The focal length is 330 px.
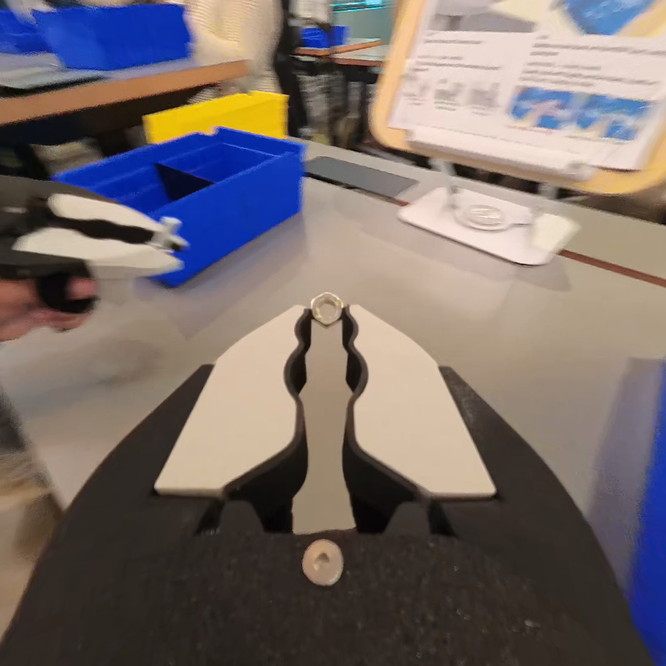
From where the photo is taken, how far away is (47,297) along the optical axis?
229 mm

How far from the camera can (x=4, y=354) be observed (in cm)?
35.0

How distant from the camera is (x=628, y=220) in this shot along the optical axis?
0.52m

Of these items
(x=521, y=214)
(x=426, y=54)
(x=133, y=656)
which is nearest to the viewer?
(x=133, y=656)

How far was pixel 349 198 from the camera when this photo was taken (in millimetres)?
598

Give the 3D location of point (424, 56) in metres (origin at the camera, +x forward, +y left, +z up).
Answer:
(0.414, -0.113, 0.344)

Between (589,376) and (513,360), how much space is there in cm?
6.6

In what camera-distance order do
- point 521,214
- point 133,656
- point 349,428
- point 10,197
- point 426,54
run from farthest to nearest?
1. point 521,214
2. point 426,54
3. point 10,197
4. point 349,428
5. point 133,656

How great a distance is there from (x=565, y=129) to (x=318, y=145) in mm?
590

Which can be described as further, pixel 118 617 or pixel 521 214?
pixel 521 214

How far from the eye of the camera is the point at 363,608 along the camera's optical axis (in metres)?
0.04

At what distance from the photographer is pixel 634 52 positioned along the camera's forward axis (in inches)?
12.41

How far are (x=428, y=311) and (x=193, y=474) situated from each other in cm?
35.3

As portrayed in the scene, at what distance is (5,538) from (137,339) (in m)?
0.19

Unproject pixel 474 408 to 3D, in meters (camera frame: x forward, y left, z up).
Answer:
(0.082, -0.035, -0.019)

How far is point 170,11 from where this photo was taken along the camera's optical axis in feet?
2.54

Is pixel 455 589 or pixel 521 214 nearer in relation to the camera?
pixel 455 589

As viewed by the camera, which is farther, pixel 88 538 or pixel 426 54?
pixel 426 54

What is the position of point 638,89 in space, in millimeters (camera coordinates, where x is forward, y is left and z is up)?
(317, -288, 230)

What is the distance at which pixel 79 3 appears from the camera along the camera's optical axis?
1.06 metres

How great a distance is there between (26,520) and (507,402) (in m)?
0.41

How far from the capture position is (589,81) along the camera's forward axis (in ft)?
1.10

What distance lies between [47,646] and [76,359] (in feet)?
1.25
